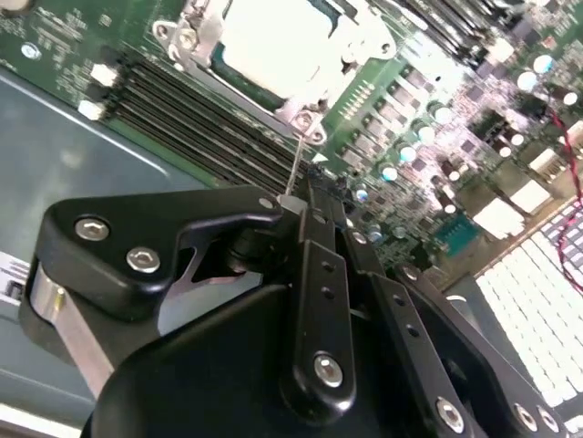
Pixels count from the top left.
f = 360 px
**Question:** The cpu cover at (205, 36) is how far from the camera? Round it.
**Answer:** 0.17 m

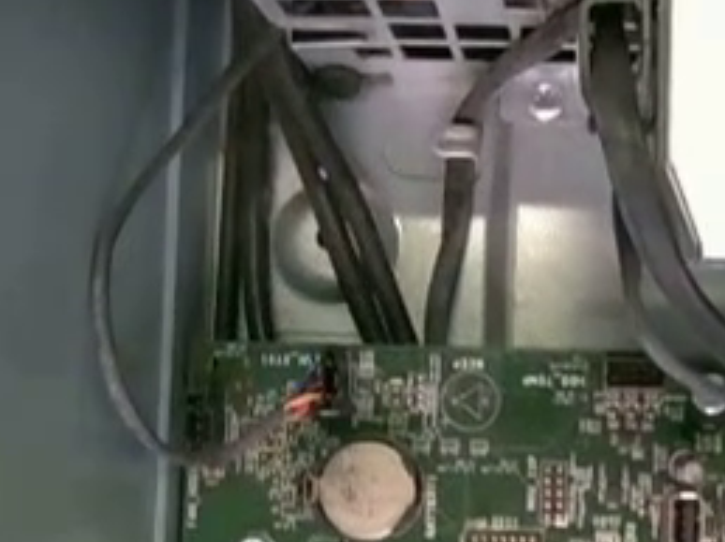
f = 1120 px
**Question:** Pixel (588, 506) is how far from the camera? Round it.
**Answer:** 0.23 m

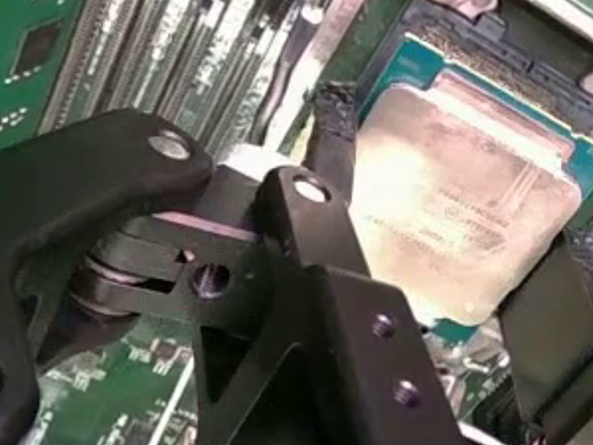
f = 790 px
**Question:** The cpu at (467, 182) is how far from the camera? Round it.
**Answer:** 0.14 m

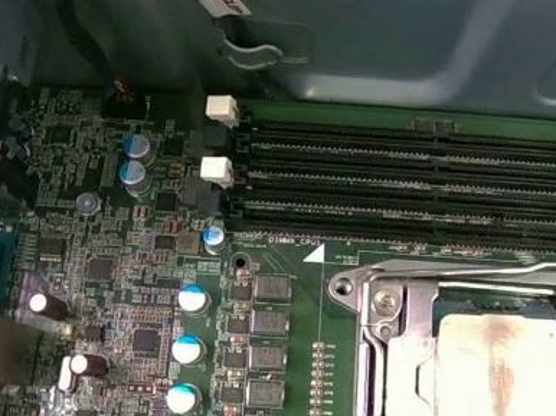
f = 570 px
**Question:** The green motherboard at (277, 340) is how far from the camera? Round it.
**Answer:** 0.17 m

